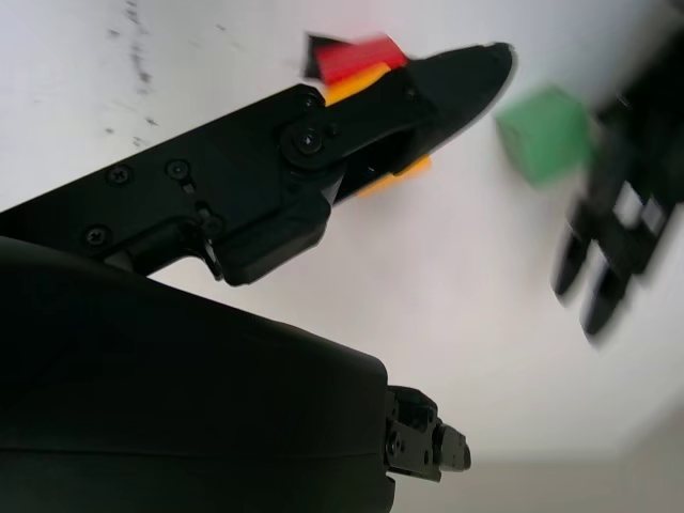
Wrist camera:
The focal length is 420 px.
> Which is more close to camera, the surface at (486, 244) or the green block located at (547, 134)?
green block located at (547, 134)
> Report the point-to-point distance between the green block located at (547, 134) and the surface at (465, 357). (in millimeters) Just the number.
322
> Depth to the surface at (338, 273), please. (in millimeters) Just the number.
406
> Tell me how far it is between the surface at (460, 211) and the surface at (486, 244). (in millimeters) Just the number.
54
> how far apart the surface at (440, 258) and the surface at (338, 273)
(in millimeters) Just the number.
101
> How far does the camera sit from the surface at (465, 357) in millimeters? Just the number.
528
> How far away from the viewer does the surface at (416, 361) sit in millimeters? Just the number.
519
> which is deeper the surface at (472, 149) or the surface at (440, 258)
surface at (440, 258)
